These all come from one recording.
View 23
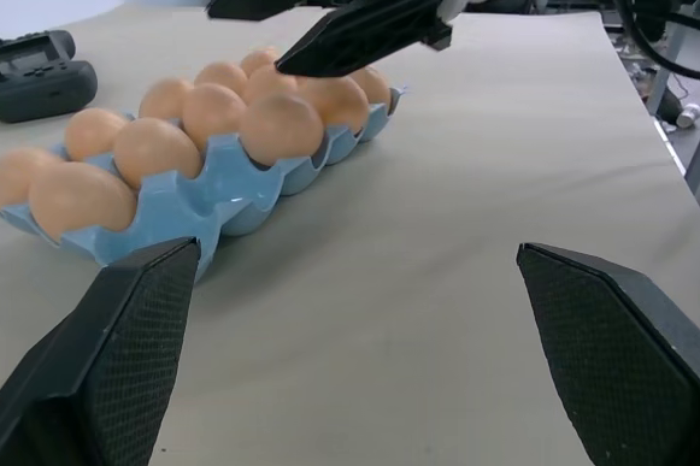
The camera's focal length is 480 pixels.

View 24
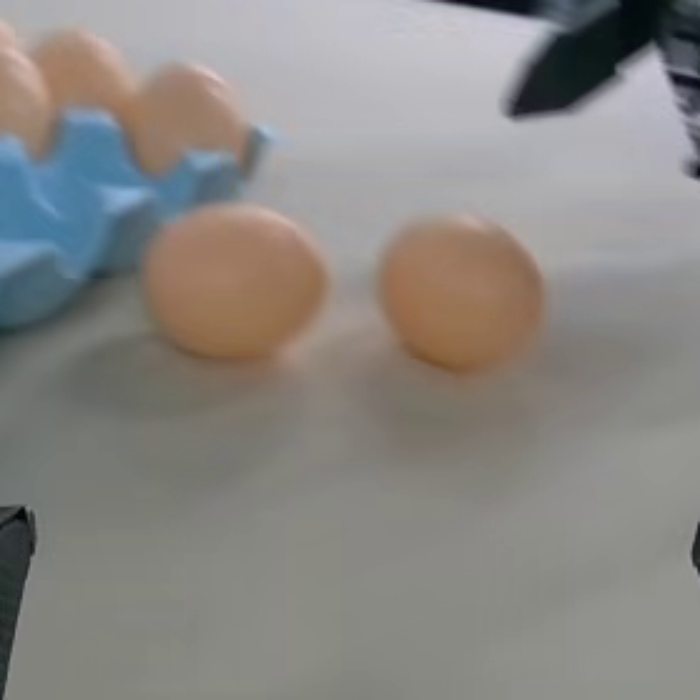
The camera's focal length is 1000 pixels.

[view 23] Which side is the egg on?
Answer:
left
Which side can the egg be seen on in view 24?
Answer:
left
